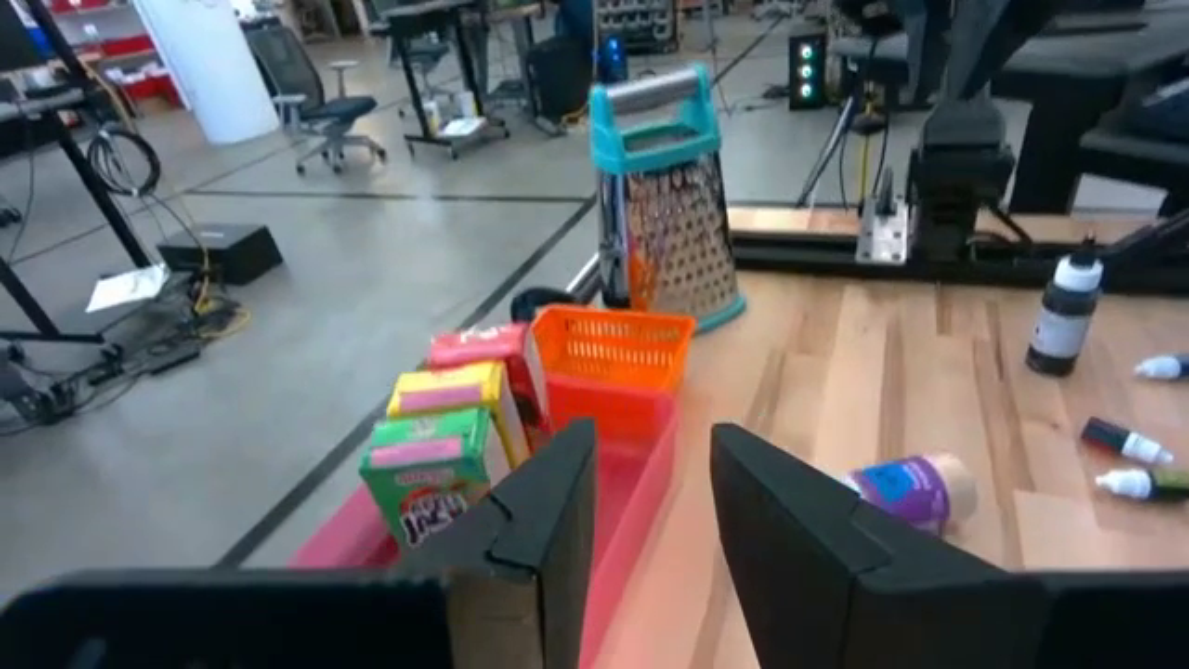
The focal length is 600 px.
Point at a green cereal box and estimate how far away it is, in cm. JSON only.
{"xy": [435, 461], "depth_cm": 34.0}
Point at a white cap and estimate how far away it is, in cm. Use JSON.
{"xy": [1128, 482], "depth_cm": 38.7}
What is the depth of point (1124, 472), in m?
0.393
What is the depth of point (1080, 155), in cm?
76.9
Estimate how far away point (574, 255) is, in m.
2.725
